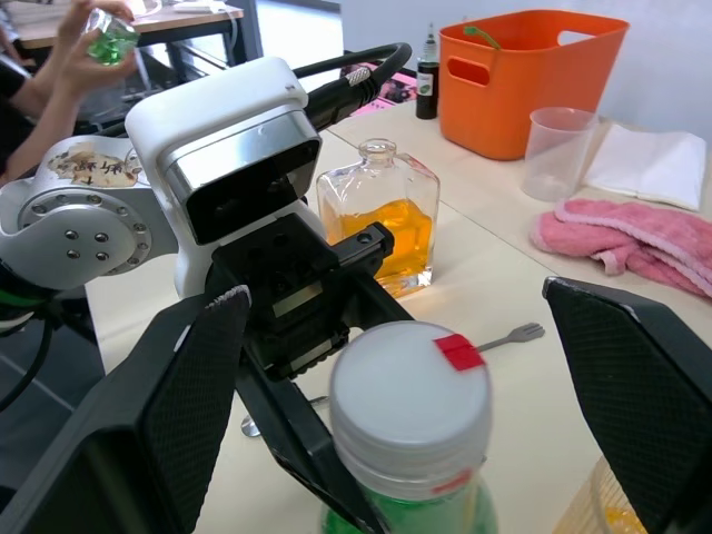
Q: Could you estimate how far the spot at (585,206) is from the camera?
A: ~17.8 inches
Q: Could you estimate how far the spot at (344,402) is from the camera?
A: ~3.4 inches
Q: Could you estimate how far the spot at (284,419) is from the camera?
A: ~4.7 inches
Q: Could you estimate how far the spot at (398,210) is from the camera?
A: ~13.7 inches
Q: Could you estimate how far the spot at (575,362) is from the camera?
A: ~3.6 inches
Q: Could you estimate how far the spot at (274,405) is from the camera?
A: ~4.9 inches
